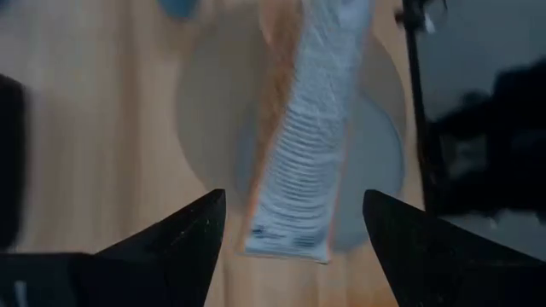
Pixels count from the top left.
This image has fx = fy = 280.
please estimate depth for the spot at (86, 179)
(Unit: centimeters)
The depth is 37.4 cm.
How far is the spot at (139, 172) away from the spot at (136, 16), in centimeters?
About 23.6 cm.
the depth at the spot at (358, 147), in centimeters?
I'd say 44.9 cm.
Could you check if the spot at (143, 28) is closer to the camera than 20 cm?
no
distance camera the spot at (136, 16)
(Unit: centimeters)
Close to 41.3 cm.
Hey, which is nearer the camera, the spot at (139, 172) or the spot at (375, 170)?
The spot at (139, 172) is closer.
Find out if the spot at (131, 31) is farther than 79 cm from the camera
no
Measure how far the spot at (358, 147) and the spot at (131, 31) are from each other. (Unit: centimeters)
Estimated: 39.2 cm.
